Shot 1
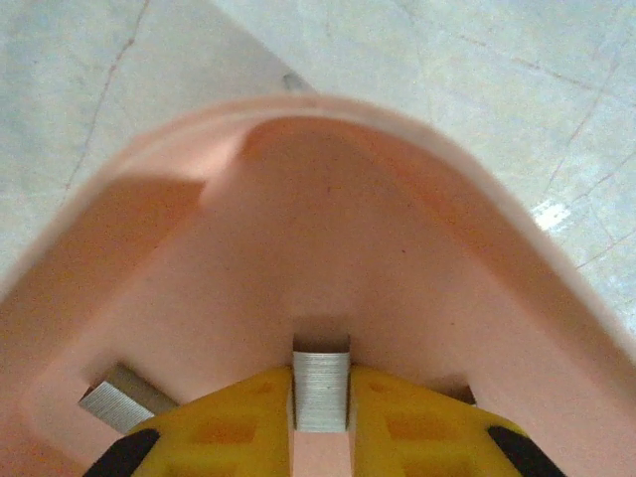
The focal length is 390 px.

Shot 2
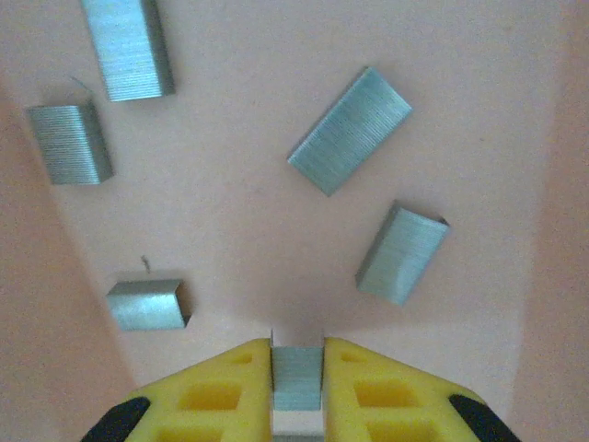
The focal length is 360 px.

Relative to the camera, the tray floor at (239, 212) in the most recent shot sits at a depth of 9 centimeters.
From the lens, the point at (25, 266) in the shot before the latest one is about 8 centimeters away.
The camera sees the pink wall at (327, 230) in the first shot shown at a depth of 7 centimeters.
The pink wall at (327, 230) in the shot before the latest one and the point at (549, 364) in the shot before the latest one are 6 centimeters apart.
